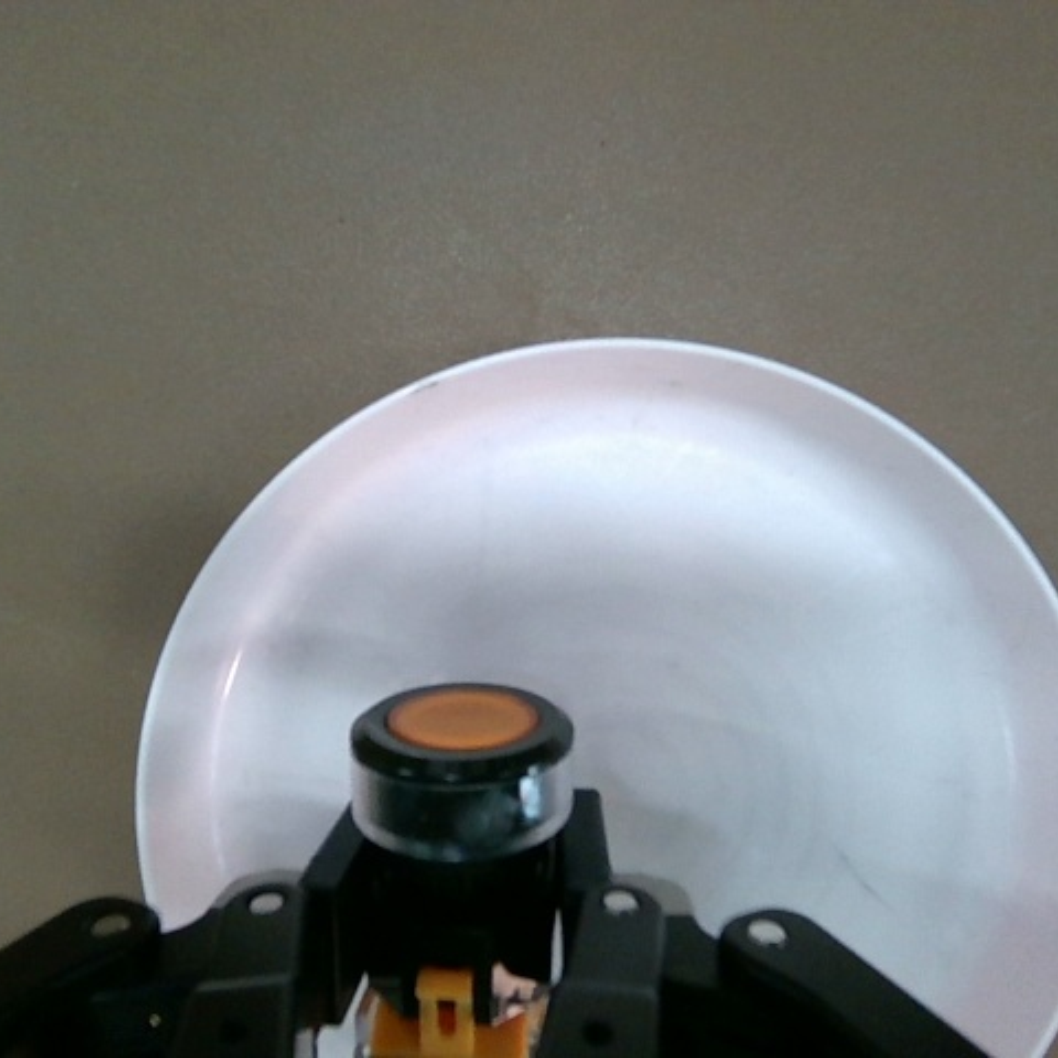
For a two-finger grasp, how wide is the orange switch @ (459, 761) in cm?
Around 3.3 centimetres
